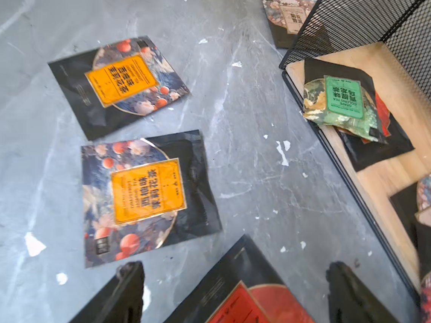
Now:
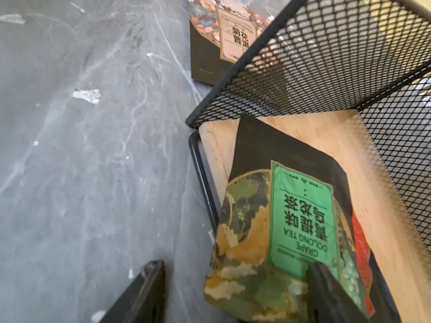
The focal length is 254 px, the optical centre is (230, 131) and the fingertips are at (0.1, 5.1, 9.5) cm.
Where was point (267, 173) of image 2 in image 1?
[322, 80]
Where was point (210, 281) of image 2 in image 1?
[304, 114]
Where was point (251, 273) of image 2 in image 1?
[320, 112]
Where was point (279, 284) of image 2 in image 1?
[334, 116]
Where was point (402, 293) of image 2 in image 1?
[416, 134]
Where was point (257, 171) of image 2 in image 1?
[317, 79]
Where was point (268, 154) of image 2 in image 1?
[322, 72]
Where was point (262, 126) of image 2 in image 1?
[317, 61]
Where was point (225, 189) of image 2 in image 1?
[303, 87]
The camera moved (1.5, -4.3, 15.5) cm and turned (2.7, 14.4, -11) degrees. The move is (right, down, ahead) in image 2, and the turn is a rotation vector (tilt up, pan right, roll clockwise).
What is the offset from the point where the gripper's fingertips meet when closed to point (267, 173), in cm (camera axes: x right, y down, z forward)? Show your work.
In image 1: (322, 80)
Lens distortion: small, but non-square pixels can throw off triangulation
Depth by eye ≈ 11.6 cm
Right of the camera = (x - centre x) × depth / focal length = (267 - 230) × 11.6 / 254 = 1.7 cm
Down from the camera = (y - centre y) × depth / focal length = (173 - 131) × 11.6 / 254 = 1.9 cm
Offset = (right, down, depth) - fingertips = (1.7, 1.9, 11.6) - (0.1, 5.1, 9.5) = (1.6, -3.2, 2.1) cm
Between the fingers? no
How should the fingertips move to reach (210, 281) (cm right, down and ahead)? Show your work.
In image 1: (304, 114)
Lens distortion: small, but non-square pixels can throw off triangulation
Depth by eye ≈ 8.4 cm
Right of the camera ≈ -0.7 cm
Down from the camera ≈ 4.7 cm
Offset = (right, down, depth) - fingertips = (-0.7, 4.7, 8.4) - (0.1, 5.1, 9.5) = (-0.8, -0.4, -1.1) cm
Between the fingers? yes
